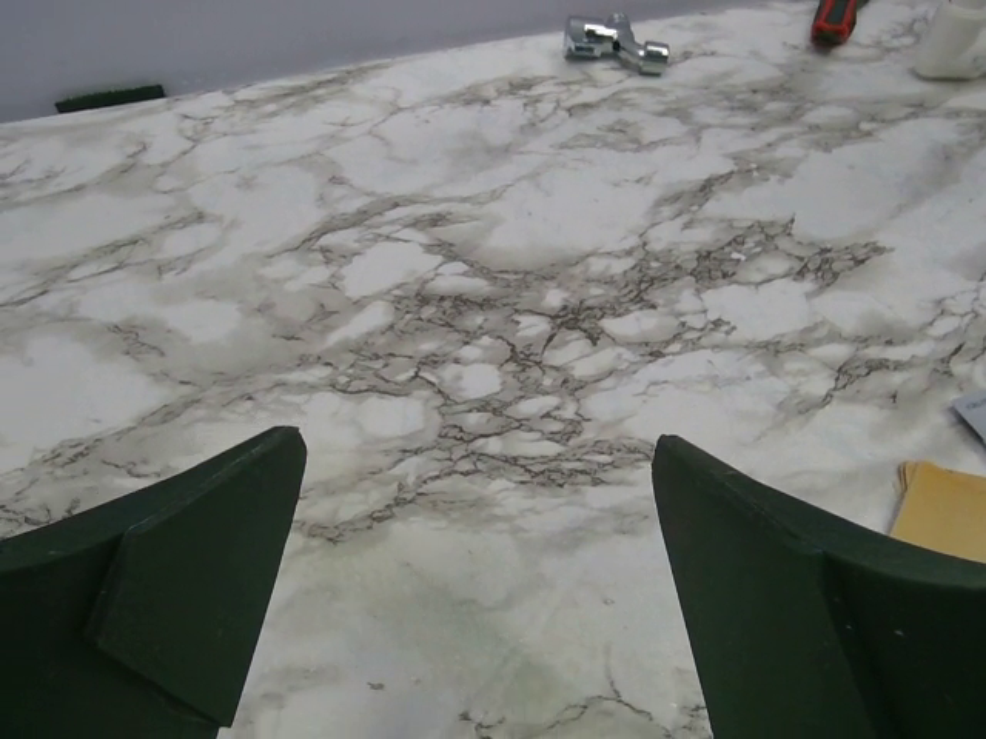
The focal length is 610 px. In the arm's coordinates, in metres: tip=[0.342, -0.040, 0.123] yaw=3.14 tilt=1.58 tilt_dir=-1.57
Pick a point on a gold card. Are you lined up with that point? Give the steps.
Gold card: at (945, 508)
Spot straight below the gripper: (489, 606)
Error right in the image ~ 0.186 m
Error up in the image ~ 0.034 m
Image right, in the arm's axes = (cos(yaw), sin(yaw)) = (cos(3.14), sin(3.14)) = (-1.000, 0.002)
Image up, in the arm's axes = (-sin(yaw), cos(yaw)) = (-0.002, -1.000)
Move = error right * image right + error up * image up = 0.186 * (-1.000, 0.002) + 0.034 * (-0.002, -1.000) = (-0.186, -0.034) m
Target = tip + move = (0.342, -0.040) + (-0.186, -0.034) = (0.156, -0.074) m
Length of the move = sqrt((-0.186)**2 + (-0.034)**2) = 0.189 m
Lined up (within 0.02 m)? 0.189 >= 0.02, so no
